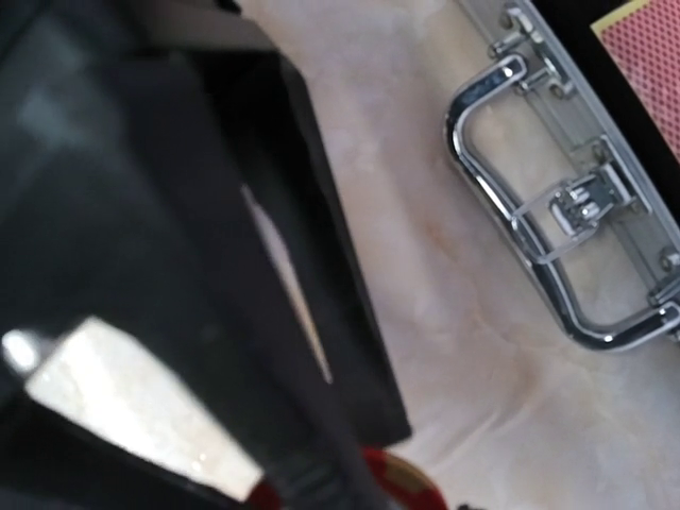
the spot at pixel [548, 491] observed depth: 18.0 cm.
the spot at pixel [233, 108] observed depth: 9.4 cm.
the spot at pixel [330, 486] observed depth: 6.3 cm.
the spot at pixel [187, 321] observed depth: 4.6 cm.
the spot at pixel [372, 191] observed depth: 18.1 cm.
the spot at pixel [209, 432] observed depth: 17.3 cm.
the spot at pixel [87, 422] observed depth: 17.0 cm.
